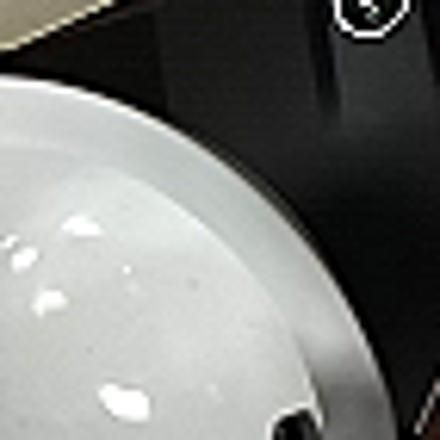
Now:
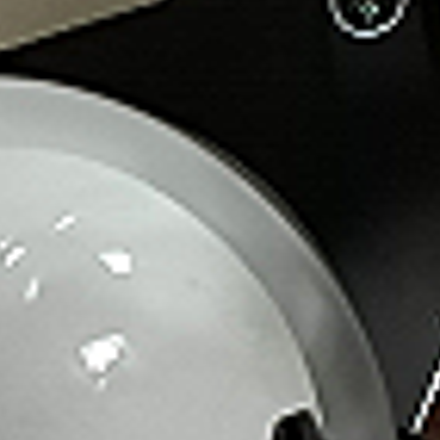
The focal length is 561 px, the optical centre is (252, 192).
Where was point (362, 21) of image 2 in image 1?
[362, 21]
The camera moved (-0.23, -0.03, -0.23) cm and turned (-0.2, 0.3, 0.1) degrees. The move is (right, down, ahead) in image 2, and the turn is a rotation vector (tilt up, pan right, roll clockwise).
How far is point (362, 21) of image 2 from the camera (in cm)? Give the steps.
In image 1: (362, 21)
Lens distortion: small
With the camera's turn undone = (362, 21) rotated by (0.2, -0.3, -0.1) degrees = (359, 19)
Disparity in x = 359 - 362 = -3 px, too small to triangulate
Depth: about 40.6 cm
